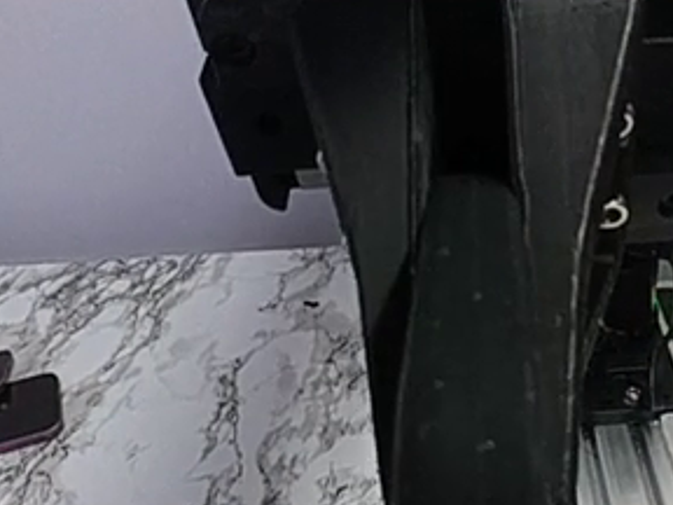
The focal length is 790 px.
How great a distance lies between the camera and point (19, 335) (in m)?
0.625

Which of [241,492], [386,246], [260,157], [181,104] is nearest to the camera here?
[386,246]

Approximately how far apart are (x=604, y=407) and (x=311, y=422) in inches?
7.14

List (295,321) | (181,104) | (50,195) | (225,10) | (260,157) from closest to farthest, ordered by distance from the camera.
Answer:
(225,10) < (260,157) < (295,321) < (181,104) < (50,195)

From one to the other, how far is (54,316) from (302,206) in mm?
249

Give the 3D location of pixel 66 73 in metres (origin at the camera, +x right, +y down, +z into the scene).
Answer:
(-0.264, -0.169, 0.724)

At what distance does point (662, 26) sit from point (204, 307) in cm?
52.9

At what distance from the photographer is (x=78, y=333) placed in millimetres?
617

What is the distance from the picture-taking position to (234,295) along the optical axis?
63.4 centimetres

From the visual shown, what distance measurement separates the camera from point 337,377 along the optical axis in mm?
526

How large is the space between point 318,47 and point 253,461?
386 millimetres

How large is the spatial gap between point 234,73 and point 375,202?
0.165 ft

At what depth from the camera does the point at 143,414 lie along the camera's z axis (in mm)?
517

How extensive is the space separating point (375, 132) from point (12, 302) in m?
0.643

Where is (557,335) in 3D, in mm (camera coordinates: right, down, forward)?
(26, 10, 92)

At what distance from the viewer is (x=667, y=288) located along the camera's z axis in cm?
54.3

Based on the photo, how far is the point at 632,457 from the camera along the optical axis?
420 mm

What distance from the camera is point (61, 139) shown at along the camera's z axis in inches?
29.85

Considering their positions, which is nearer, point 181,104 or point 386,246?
point 386,246

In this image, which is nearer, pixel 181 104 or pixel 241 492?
pixel 241 492

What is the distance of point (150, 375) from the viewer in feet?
1.820

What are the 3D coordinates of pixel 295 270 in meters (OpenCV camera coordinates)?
(-0.034, 0.014, 0.657)
